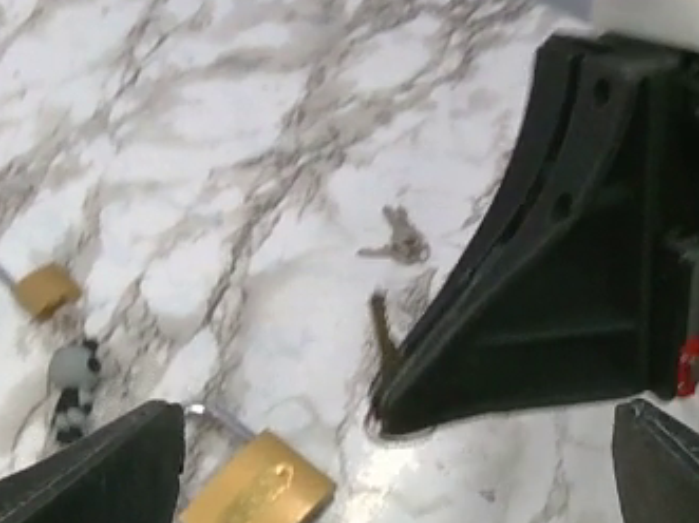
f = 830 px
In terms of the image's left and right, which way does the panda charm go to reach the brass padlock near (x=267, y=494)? right
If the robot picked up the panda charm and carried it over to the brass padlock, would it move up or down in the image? down
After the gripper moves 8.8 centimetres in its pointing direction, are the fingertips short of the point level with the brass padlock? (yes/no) yes
